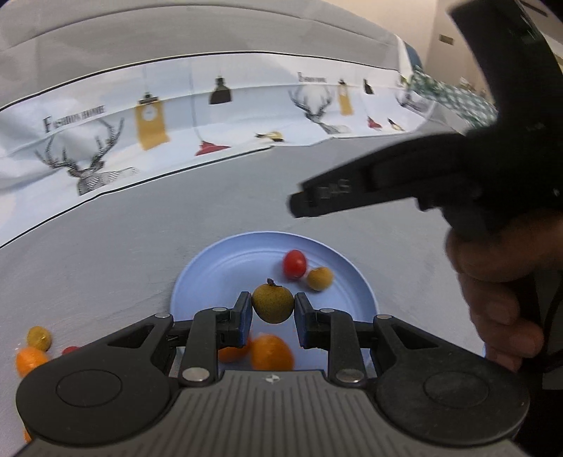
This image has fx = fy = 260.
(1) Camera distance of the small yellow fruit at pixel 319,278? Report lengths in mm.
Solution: 274 mm, roughly.
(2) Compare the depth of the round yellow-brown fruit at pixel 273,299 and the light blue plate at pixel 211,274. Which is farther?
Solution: I'd go with the light blue plate.
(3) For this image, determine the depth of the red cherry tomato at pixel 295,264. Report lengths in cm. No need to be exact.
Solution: Estimated at 28 cm.
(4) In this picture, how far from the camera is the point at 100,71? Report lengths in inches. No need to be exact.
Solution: Maybe 13 in.
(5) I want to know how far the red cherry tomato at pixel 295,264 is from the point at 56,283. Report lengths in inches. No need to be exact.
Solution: 11 in or so.
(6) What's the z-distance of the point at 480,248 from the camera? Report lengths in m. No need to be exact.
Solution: The depth is 0.08 m.
